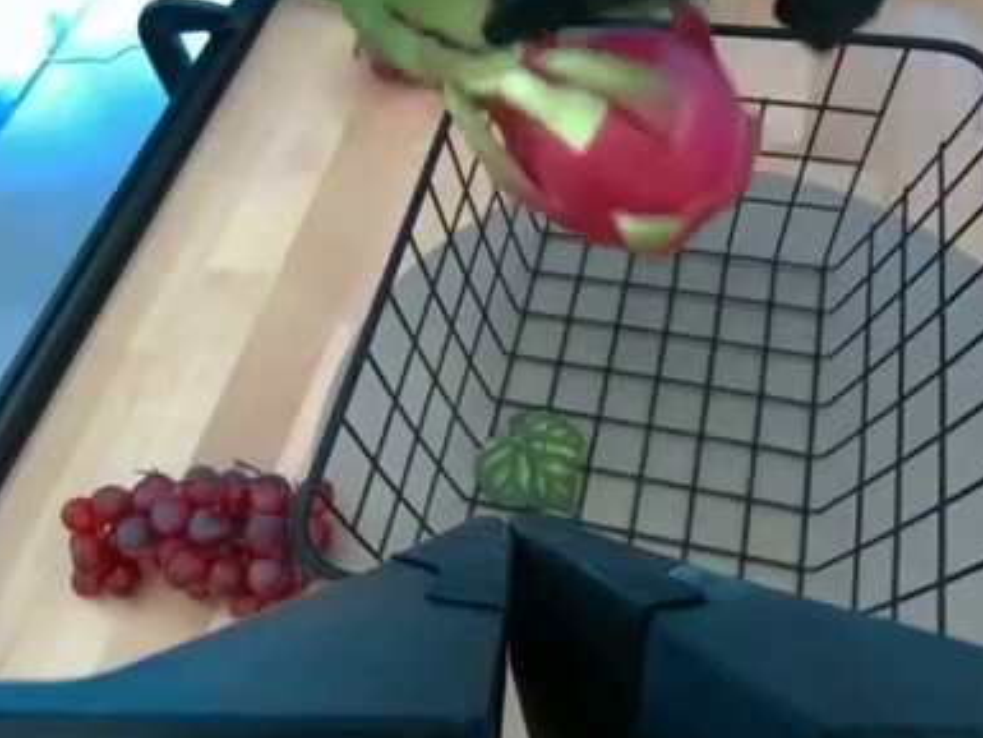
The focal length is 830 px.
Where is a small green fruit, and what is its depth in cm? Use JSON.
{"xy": [534, 458], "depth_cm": 40.1}
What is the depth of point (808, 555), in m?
0.377
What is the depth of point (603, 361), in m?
0.446
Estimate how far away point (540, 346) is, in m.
0.455
